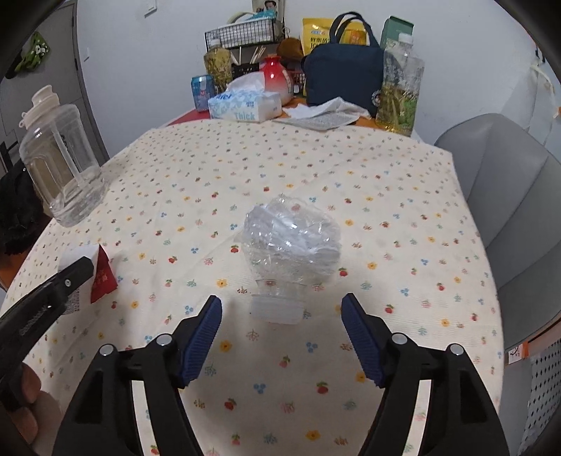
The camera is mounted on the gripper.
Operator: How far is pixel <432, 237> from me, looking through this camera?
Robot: 7.0 inches
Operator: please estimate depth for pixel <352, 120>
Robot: 15.3 inches
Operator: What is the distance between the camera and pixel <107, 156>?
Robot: 42.5 inches
